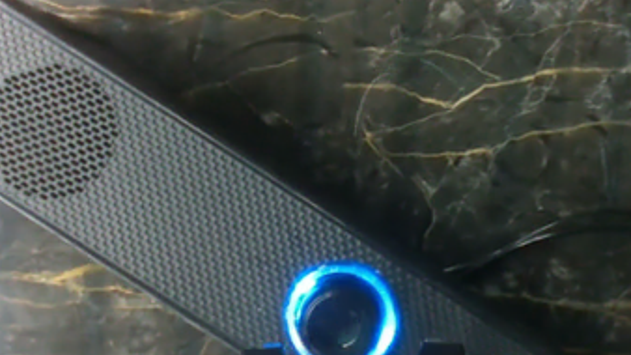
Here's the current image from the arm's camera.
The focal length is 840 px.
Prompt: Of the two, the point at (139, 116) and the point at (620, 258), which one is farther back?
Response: the point at (620, 258)

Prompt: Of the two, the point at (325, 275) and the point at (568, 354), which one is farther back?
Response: the point at (568, 354)

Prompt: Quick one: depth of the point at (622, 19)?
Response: 31.0 cm

